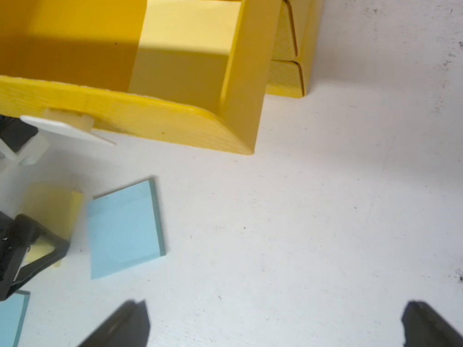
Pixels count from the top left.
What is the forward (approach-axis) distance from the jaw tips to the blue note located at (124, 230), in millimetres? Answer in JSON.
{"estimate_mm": 184}
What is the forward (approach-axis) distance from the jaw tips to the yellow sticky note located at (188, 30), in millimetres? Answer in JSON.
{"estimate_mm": 129}
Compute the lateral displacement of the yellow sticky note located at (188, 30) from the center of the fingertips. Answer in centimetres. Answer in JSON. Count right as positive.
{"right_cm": -4.9}
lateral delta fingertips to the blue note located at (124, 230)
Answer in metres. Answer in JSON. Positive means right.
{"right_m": -0.151}
